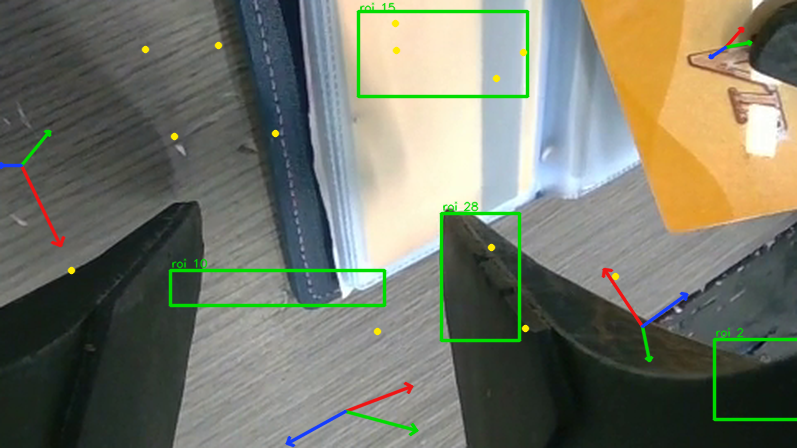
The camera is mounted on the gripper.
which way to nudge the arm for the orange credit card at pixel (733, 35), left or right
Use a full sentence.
To line up with the orange credit card at pixel (733, 35), the gripper must shift right.
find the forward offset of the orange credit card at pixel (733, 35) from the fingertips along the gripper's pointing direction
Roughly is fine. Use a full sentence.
Measured along the approach axis, the fingertips are short of the orange credit card at pixel (733, 35) by 34 millimetres.
